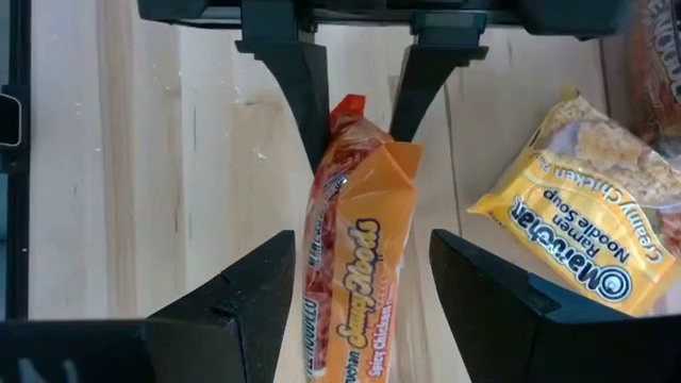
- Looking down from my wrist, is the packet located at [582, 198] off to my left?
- Nope
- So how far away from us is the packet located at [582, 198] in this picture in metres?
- Around 0.23 metres.
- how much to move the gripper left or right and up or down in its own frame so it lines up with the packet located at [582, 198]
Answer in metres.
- Right 0.16 metres, then down 0.03 metres.
